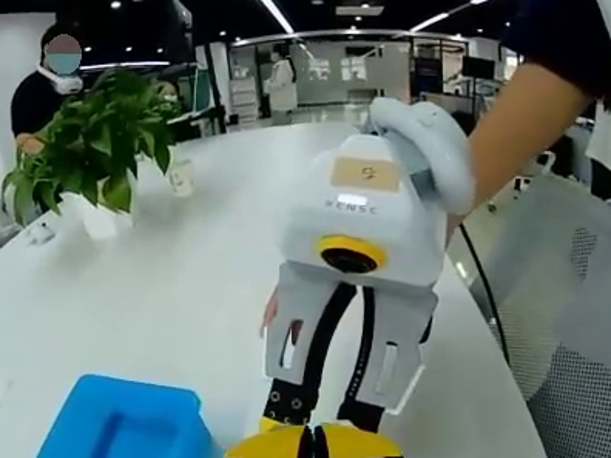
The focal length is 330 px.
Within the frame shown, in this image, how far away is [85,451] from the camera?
0.176 metres

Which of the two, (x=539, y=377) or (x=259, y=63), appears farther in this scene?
(x=259, y=63)

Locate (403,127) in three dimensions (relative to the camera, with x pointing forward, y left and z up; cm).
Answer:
(12.7, -4.0, 4.3)

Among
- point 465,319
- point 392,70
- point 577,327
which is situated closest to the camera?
point 577,327

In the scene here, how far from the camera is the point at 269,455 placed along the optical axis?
0.078 meters

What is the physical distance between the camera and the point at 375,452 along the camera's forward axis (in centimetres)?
7.7

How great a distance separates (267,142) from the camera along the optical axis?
4.105 ft

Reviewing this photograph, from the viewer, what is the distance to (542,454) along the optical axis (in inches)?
6.03

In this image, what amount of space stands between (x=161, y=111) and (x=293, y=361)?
0.566 m

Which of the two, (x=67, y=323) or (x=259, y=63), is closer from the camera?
(x=67, y=323)

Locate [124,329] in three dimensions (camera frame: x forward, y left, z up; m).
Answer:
(0.337, 0.222, -0.114)

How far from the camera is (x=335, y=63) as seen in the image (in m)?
5.753

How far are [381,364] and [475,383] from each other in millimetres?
154

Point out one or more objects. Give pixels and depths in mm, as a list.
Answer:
- potted plant [96, 139]: 445 mm

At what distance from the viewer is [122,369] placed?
0.914 ft

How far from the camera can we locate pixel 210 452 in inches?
7.77

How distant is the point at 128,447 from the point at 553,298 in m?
0.418

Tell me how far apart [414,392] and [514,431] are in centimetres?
9.5
